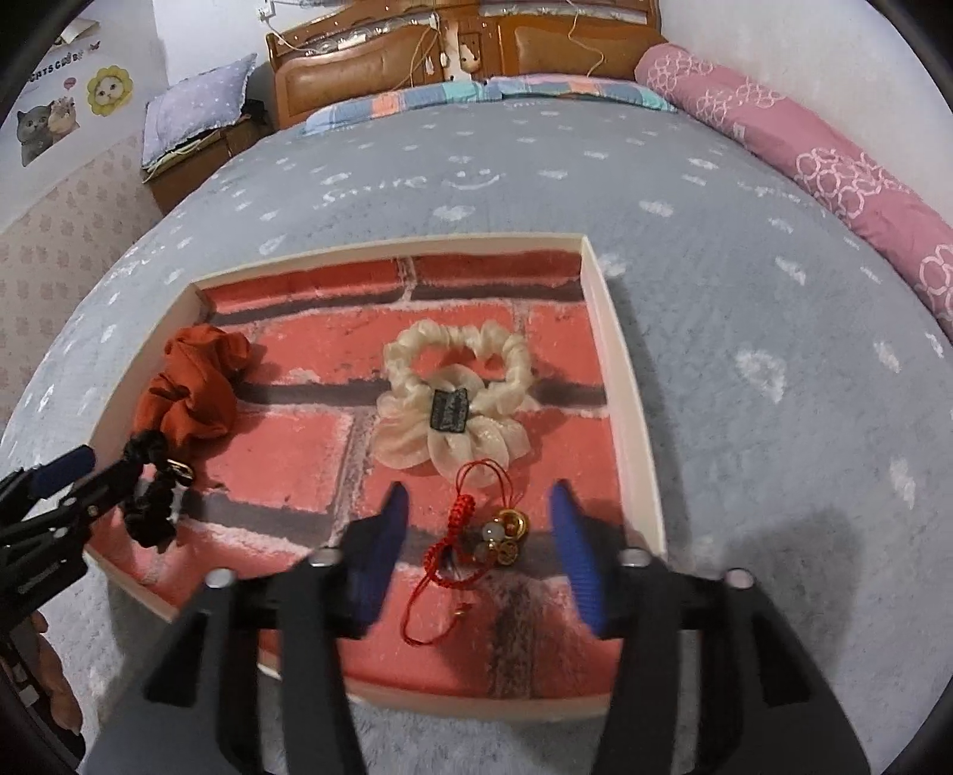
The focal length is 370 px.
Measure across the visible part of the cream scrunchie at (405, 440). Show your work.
Physical span ≈ 6.6 cm
Opposite edges: (391, 389), (531, 408)
Span in the image = √((531 - 391)² + (408 - 389)²) = 141 px
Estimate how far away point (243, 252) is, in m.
0.345
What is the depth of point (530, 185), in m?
0.361
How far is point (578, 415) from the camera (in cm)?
16.8
